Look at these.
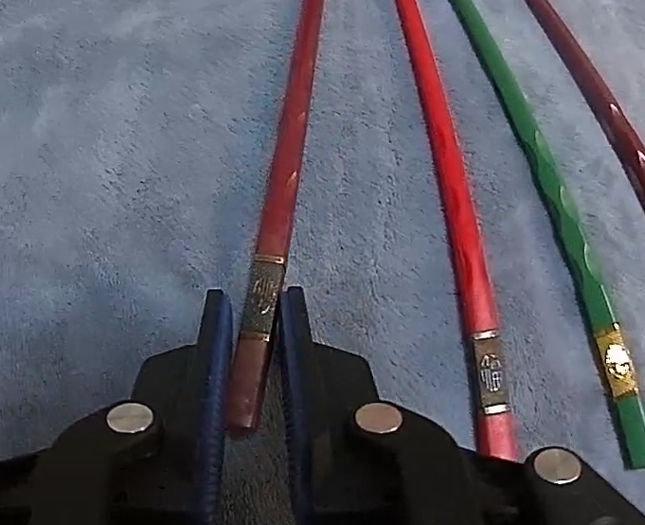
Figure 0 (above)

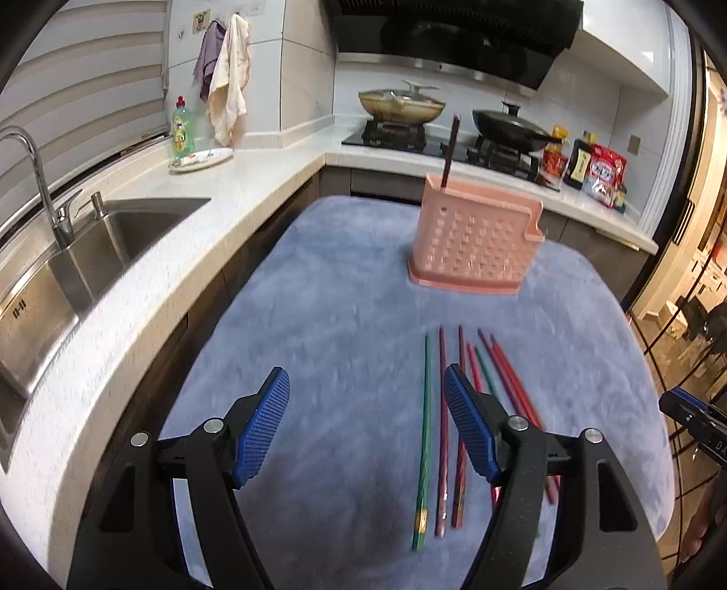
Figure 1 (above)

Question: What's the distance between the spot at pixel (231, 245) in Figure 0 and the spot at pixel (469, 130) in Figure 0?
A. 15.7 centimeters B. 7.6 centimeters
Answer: B

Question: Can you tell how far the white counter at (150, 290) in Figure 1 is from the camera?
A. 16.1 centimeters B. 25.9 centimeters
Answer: B

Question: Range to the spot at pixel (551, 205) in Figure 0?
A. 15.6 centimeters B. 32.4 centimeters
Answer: A

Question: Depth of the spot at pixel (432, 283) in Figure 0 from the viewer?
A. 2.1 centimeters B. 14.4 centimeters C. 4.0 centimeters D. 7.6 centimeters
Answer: B

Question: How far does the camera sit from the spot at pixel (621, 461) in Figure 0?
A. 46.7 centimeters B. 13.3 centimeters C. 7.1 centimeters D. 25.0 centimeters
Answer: B

